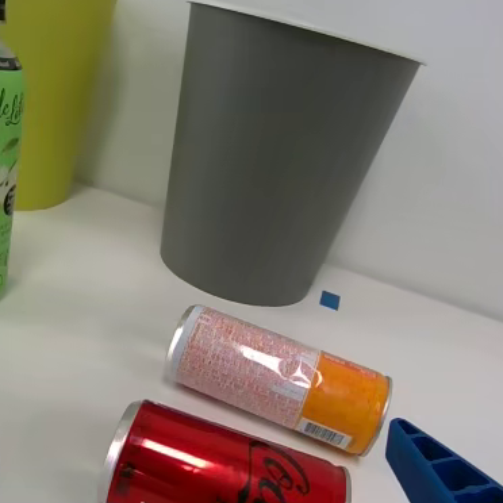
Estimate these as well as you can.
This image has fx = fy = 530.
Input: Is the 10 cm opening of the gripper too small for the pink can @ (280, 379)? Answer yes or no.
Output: No.
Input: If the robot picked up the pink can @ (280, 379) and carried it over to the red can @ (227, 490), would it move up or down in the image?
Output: down
